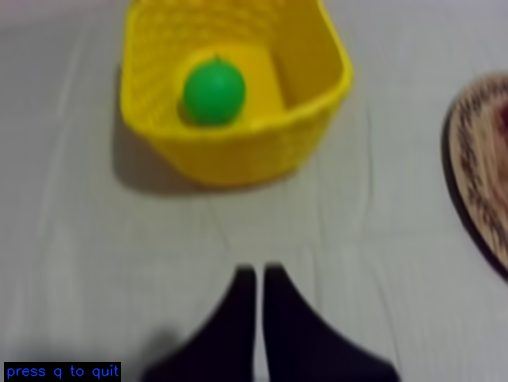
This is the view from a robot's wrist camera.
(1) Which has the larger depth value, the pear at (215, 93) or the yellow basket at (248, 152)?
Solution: That would be the pear.
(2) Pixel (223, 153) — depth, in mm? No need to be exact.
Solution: Close to 303 mm.
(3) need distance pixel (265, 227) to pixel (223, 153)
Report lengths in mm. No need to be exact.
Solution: Best guess: 94 mm.
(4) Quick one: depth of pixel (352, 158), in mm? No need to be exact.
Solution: 401 mm or so.
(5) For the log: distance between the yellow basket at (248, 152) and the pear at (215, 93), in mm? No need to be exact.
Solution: Estimated: 102 mm.
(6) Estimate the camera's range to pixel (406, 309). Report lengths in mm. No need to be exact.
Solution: It's roughly 320 mm from the lens.
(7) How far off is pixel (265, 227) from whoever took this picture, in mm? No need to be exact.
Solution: 366 mm or so.
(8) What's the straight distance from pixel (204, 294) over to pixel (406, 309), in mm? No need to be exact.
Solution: Roughly 180 mm.
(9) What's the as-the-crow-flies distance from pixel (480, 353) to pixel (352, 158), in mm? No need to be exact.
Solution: Around 237 mm, point to point.
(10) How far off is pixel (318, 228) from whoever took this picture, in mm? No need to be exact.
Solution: About 363 mm.
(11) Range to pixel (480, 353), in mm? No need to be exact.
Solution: Its depth is about 292 mm.
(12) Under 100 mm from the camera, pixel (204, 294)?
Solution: no
